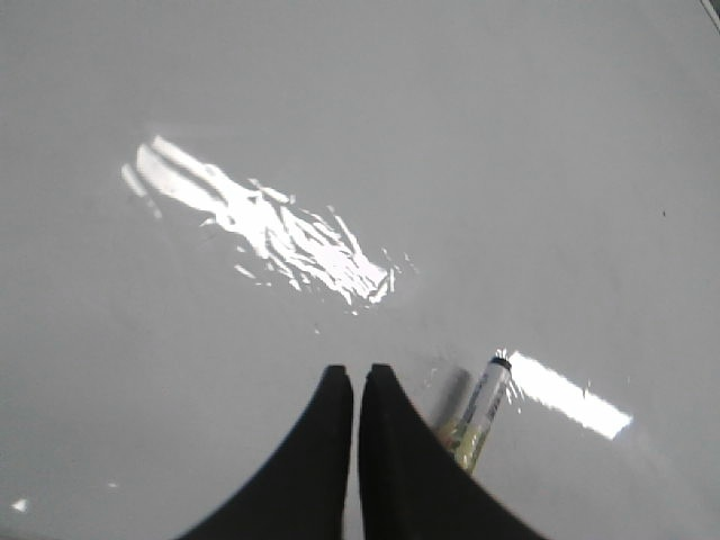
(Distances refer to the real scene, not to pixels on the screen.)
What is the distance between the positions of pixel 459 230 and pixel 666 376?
262mm

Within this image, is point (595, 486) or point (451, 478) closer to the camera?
point (451, 478)

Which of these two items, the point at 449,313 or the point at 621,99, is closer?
the point at 449,313

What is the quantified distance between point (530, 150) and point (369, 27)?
0.156m

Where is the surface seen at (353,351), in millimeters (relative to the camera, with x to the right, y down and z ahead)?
(-4, 55, 293)

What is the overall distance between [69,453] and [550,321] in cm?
30.9

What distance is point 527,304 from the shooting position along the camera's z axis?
0.384 metres

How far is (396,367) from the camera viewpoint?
0.308 meters

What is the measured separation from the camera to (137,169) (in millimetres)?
240

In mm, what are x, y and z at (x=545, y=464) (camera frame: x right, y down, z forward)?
(121, 143, 368)

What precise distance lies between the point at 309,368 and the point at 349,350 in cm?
2.5

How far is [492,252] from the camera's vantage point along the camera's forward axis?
37.0cm

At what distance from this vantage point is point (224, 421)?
0.246 m

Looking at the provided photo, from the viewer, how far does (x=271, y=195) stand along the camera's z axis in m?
0.277

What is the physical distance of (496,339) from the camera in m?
0.360

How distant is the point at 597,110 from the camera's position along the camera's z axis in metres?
0.476

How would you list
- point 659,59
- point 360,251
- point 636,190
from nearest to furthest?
point 360,251, point 636,190, point 659,59

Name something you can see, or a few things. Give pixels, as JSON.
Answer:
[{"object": "marker", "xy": [483, 413]}]
